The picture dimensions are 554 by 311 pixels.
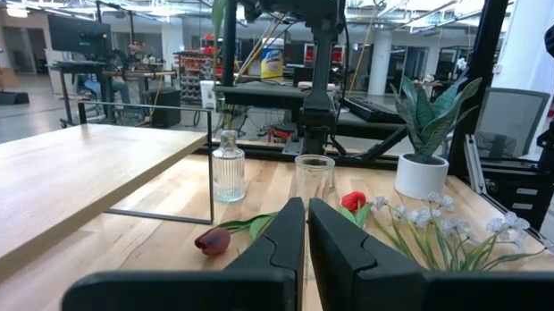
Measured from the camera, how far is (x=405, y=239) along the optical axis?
43.8cm

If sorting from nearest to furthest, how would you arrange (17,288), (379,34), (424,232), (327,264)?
(327,264)
(17,288)
(424,232)
(379,34)

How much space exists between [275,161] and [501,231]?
1.607 feet

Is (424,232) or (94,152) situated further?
(424,232)

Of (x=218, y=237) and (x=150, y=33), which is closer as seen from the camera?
(x=218, y=237)

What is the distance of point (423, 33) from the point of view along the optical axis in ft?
11.125

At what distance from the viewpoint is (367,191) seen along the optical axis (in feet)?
1.972

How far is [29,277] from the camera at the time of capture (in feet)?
1.033

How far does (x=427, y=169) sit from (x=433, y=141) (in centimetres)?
6.4

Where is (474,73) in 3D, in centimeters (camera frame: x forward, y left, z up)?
(62.1, -43.1, 17.8)

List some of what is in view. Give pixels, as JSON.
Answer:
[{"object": "yellow-labelled bottle", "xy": [271, 62]}]

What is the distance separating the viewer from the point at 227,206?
1.685ft

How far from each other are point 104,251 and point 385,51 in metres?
3.680

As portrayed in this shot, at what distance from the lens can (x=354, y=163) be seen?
0.748 meters

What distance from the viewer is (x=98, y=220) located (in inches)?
17.46

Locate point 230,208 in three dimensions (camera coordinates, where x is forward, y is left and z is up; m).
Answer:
(0.507, 0.080, -0.093)

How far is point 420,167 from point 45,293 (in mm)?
601

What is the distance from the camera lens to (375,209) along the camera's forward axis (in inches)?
20.73
